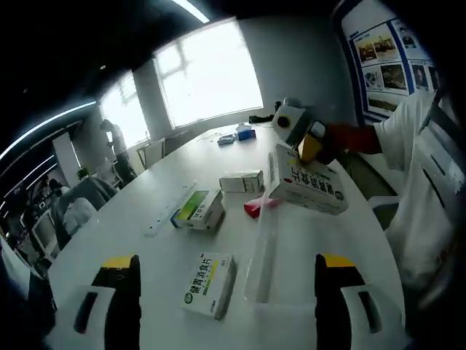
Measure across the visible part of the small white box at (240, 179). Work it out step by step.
True span ~ 5.9 cm
Edge pixels: (240, 172), (242, 192)
Span in the image = sqrt((242 - 240)**2 + (192 - 172)**2) = 20 px
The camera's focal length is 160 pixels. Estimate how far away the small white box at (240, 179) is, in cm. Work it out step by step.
Distance = focal length * true span / span in the image = 160 * 5.9 / 20 = 47.2 cm
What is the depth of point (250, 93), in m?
2.152
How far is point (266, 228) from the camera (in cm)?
32.3
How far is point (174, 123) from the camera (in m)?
2.774
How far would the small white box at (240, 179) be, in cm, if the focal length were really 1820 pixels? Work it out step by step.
Distance = focal length * true span / span in the image = 1820 * 5.9 / 20 = 536.9 cm
